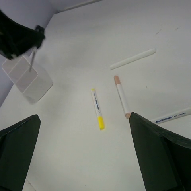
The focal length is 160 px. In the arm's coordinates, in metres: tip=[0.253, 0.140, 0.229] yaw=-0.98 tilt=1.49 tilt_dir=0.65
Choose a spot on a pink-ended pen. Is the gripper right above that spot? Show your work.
Pink-ended pen: at (121, 96)
Spot straight below the gripper: (150, 158)
Error right in the picture ≈ -0.031 m
Error up in the picture ≈ 0.142 m
Picture right, in the arm's axes = (cos(yaw), sin(yaw)) = (cos(-0.98), sin(-0.98)) = (0.557, -0.830)
Picture up, in the arm's axes = (-sin(yaw), cos(yaw)) = (0.830, 0.557)
Move = error right * picture right + error up * picture up = -0.031 * (0.557, -0.830) + 0.142 * (0.830, 0.557) = (0.101, 0.105) m
Target = tip + move = (0.253, 0.140) + (0.101, 0.105) = (0.354, 0.245) m
Length of the move = sqrt(0.101^2 + 0.105^2) = 0.146 m
Lined up (within 0.02 m)? 0.146 >= 0.02, so no
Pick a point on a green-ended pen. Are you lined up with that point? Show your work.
Green-ended pen: at (174, 115)
Spot straight below the gripper: (150, 158)
Error right in the picture ≈ 0.063 m
Error up in the picture ≈ 0.066 m
Picture right, in the arm's axes = (cos(yaw), sin(yaw)) = (cos(-0.98), sin(-0.98)) = (0.557, -0.830)
Picture up, in the arm's axes = (-sin(yaw), cos(yaw)) = (0.830, 0.557)
Move = error right * picture right + error up * picture up = 0.063 * (0.557, -0.830) + 0.066 * (0.830, 0.557) = (0.090, -0.016) m
Target = tip + move = (0.253, 0.140) + (0.090, -0.016) = (0.343, 0.124) m
Length of the move = sqrt(0.090^2 + (-0.016)^2) = 0.091 m
Lined up (within 0.02 m)? 0.091 >= 0.02, so no
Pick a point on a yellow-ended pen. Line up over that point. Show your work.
Yellow-ended pen: at (98, 108)
Spot straight below the gripper: (150, 158)
Error right in the picture ≈ -0.101 m
Error up in the picture ≈ 0.134 m
Picture right, in the arm's axes = (cos(yaw), sin(yaw)) = (cos(-0.98), sin(-0.98)) = (0.557, -0.830)
Picture up, in the arm's axes = (-sin(yaw), cos(yaw)) = (0.830, 0.557)
Move = error right * picture right + error up * picture up = -0.101 * (0.557, -0.830) + 0.134 * (0.830, 0.557) = (0.055, 0.158) m
Target = tip + move = (0.253, 0.140) + (0.055, 0.158) = (0.308, 0.298) m
Length of the move = sqrt(0.055^2 + 0.158^2) = 0.167 m
Lined up already (within 0.02 m)? 0.167 >= 0.02, so no
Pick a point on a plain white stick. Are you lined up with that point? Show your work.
Plain white stick: at (133, 59)
Spot straight below the gripper: (150, 158)
Error right in the picture ≈ 0.014 m, ignoring height (the point only appears left of the landing spot because of the viewpoint)
Error up in the picture ≈ 0.238 m
Picture right, in the arm's axes = (cos(yaw), sin(yaw)) = (cos(-0.98), sin(-0.98)) = (0.557, -0.830)
Picture up, in the arm's axes = (-sin(yaw), cos(yaw)) = (0.830, 0.557)
Move = error right * picture right + error up * picture up = 0.014 * (0.557, -0.830) + 0.238 * (0.830, 0.557) = (0.205, 0.121) m
Target = tip + move = (0.253, 0.140) + (0.205, 0.121) = (0.458, 0.261) m
Length of the move = sqrt(0.205^2 + 0.121^2) = 0.238 m
Lined up (within 0.02 m)? 0.238 >= 0.02, so no
